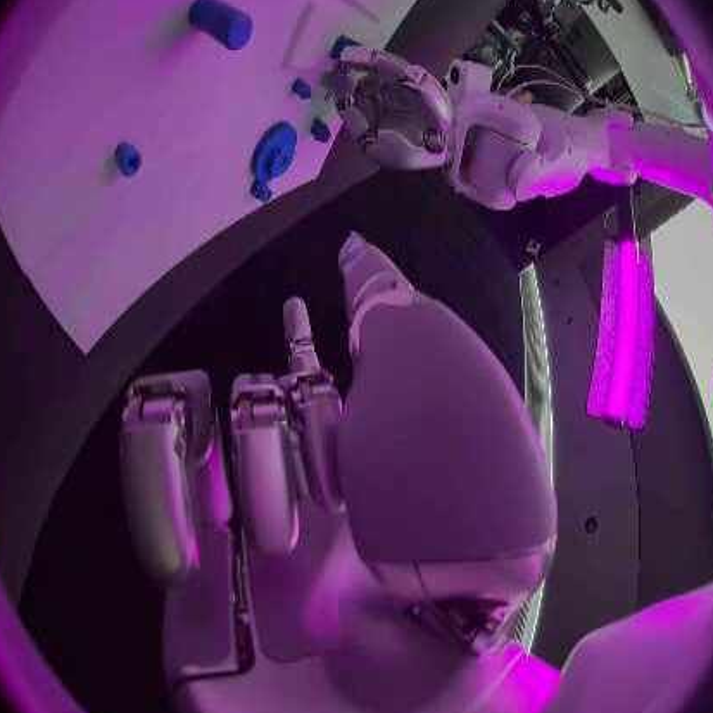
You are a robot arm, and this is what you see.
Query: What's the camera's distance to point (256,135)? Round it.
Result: Measured from the camera, point (256,135) is 0.18 m away.
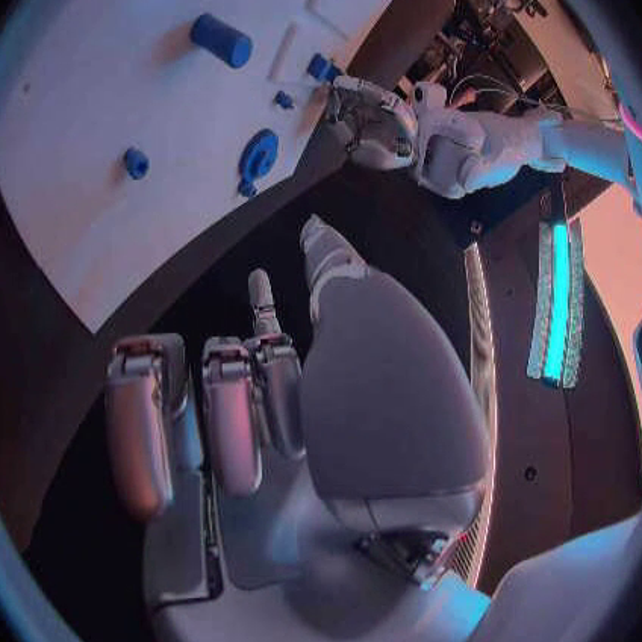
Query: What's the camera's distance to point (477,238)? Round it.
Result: Measured from the camera, point (477,238) is 2.06 m away.
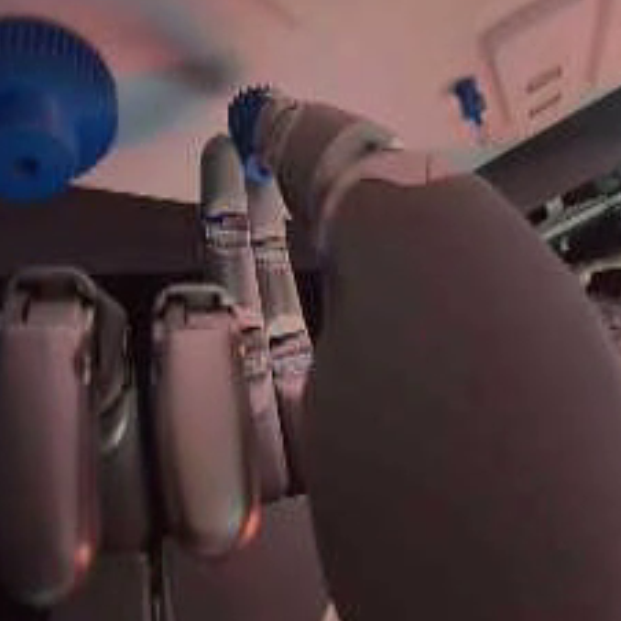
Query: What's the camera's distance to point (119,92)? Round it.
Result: Measured from the camera, point (119,92) is 0.11 m away.
